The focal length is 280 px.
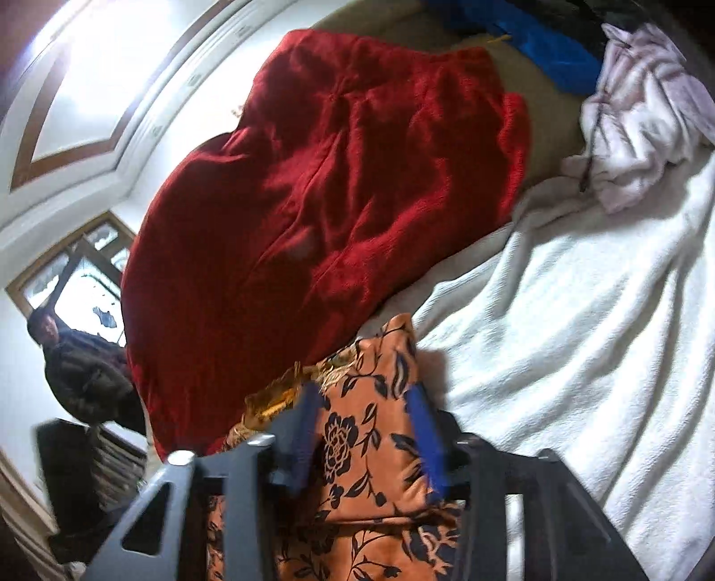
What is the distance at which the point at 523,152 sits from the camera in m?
0.16

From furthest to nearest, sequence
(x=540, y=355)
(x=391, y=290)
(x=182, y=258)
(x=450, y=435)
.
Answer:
(x=182, y=258)
(x=391, y=290)
(x=540, y=355)
(x=450, y=435)

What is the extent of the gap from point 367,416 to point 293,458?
144 millimetres

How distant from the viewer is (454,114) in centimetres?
17.9

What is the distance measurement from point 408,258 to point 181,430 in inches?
21.94

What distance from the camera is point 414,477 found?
156mm

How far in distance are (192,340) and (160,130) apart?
4.59m

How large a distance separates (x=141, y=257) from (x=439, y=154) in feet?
1.90

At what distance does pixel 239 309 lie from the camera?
37.1 cm

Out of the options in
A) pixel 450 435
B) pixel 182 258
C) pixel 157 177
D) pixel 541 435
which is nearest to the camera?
pixel 450 435

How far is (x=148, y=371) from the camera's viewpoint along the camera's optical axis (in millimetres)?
489

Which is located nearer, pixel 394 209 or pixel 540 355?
pixel 540 355

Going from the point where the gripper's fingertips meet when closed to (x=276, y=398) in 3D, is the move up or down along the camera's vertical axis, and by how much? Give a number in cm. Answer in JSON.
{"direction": "down", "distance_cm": 7.9}

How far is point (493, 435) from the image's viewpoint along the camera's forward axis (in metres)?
0.17

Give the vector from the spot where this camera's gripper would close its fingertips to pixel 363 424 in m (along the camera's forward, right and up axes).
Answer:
(0.086, 0.000, -0.054)

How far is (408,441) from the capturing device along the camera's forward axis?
0.573ft

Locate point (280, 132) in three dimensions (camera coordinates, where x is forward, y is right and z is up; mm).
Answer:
(324, -119, 265)

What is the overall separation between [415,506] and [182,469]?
136 millimetres

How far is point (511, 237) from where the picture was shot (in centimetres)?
22.0

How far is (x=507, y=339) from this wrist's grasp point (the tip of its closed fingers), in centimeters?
14.1

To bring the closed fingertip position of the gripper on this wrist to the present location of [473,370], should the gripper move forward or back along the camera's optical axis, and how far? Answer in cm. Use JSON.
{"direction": "forward", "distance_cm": 8.2}

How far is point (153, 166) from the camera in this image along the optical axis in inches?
118.42

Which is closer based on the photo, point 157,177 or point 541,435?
point 541,435

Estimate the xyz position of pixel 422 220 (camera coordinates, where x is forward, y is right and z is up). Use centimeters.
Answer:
(24.3, 5.7, 8.8)

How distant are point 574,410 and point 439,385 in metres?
0.12

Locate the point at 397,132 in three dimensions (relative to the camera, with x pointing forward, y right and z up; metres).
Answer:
(0.225, 0.034, 0.179)

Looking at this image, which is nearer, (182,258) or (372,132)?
(372,132)
